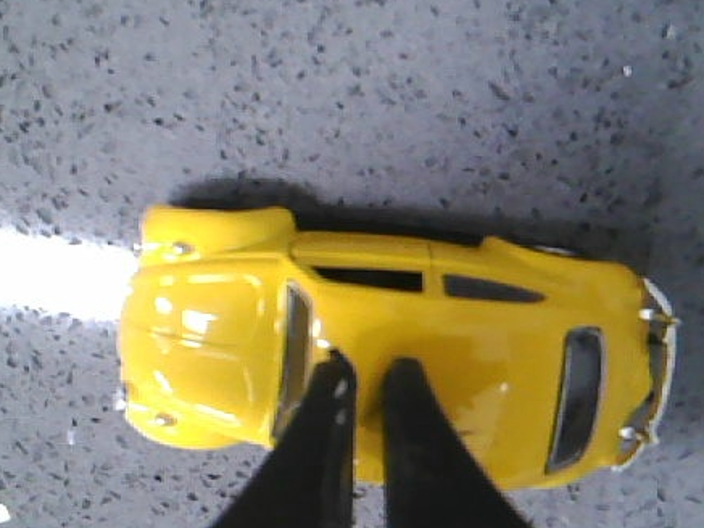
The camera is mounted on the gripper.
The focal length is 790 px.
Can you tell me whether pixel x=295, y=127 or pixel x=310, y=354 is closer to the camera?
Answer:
pixel x=310, y=354
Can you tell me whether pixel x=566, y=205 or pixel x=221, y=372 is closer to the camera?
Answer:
pixel x=221, y=372
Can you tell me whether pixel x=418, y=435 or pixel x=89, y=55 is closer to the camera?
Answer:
pixel x=418, y=435
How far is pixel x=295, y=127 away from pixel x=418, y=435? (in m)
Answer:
about 0.087 m
